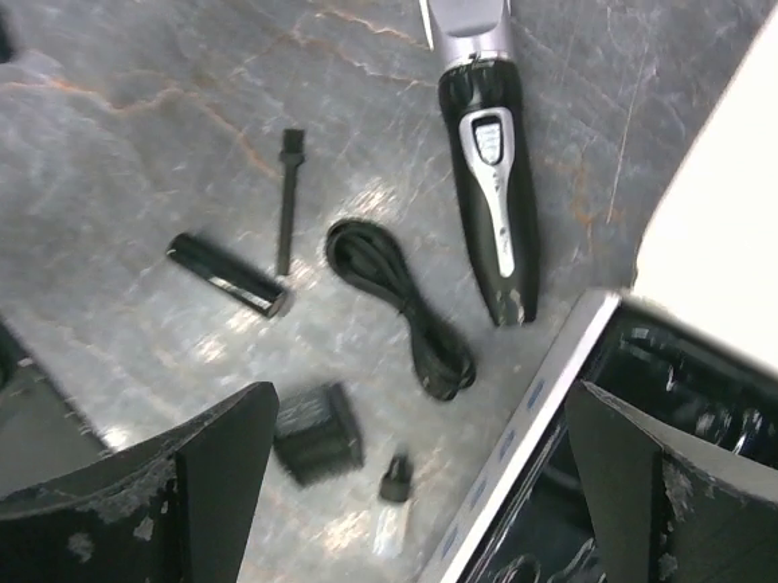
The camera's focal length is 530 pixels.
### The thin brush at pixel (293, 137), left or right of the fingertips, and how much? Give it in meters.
0.070 m to the left

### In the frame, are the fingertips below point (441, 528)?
Nope

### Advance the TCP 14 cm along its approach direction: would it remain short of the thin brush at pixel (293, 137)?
Yep

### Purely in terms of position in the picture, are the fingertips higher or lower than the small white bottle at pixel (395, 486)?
Higher

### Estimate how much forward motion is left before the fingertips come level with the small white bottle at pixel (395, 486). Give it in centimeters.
Approximately 3.6 cm

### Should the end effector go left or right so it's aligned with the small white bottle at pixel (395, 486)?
Left

